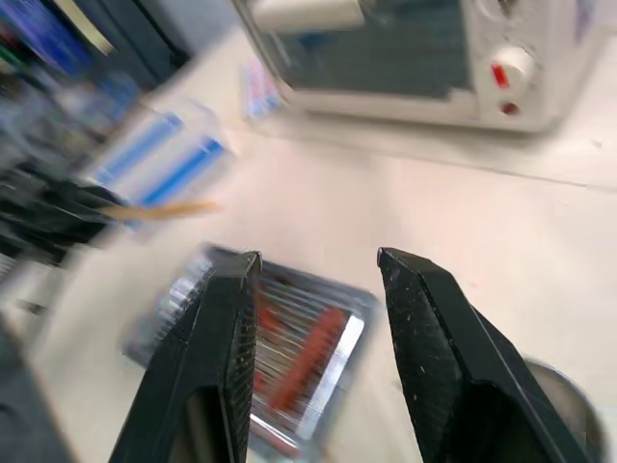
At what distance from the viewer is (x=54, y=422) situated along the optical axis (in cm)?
35.1

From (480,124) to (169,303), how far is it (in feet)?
1.125

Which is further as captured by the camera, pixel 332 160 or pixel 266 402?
pixel 332 160

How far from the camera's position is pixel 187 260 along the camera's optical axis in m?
0.419

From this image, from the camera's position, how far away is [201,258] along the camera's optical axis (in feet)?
1.287

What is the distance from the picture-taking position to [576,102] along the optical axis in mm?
339

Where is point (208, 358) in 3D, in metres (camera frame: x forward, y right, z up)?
(0.060, -0.015, -0.020)

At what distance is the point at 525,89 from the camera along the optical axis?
0.954ft

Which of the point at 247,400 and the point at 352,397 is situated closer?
the point at 247,400

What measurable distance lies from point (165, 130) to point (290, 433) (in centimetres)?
47.9

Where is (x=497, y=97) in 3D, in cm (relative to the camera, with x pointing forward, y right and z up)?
(31.2, 16.3, 11.2)

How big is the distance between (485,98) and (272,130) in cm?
28.2

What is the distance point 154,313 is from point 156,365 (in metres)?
0.339

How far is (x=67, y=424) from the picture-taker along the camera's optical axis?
1.121 feet

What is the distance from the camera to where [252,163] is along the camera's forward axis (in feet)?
1.620

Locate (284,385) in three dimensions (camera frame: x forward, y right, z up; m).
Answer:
(0.272, -0.013, -0.111)

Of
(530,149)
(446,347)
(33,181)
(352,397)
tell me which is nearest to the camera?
(446,347)

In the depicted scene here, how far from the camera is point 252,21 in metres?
0.422

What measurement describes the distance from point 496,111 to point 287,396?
29.0 centimetres

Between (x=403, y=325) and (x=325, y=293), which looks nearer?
(x=403, y=325)

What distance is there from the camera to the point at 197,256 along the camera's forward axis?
1.327 feet

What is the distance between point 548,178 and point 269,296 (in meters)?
0.253

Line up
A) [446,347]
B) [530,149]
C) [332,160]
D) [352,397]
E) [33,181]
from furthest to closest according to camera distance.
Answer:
[332,160] → [530,149] → [352,397] → [33,181] → [446,347]
